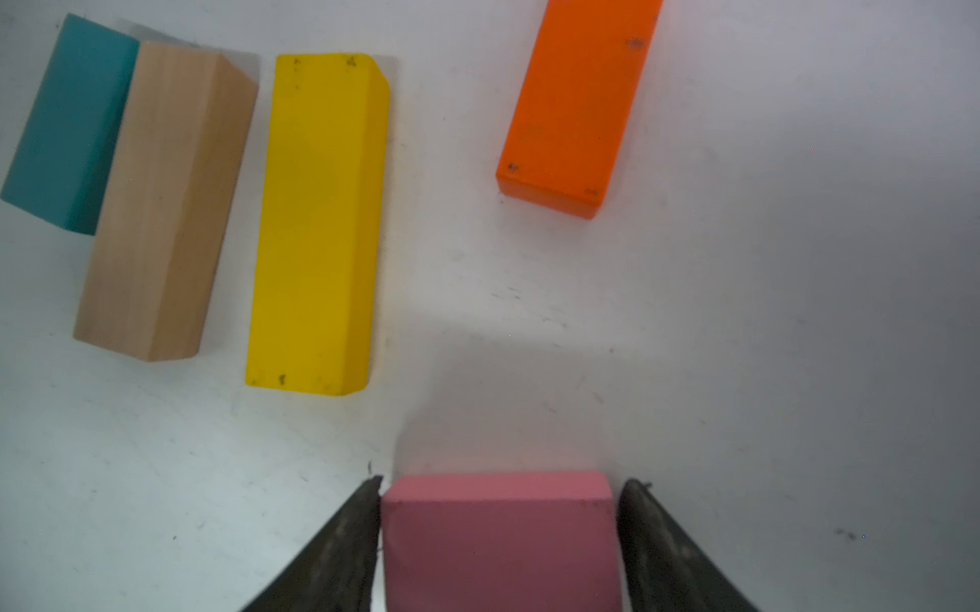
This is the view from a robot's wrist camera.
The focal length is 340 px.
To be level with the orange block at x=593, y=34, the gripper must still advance 42 millimetres.
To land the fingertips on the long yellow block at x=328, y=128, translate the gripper 49 millimetres to the left, 86 millimetres up and 41 millimetres forward.
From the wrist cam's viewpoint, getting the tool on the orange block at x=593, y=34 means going up.
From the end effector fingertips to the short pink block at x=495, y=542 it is 15 millimetres.
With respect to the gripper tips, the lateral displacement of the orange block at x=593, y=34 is 20 millimetres to the right.
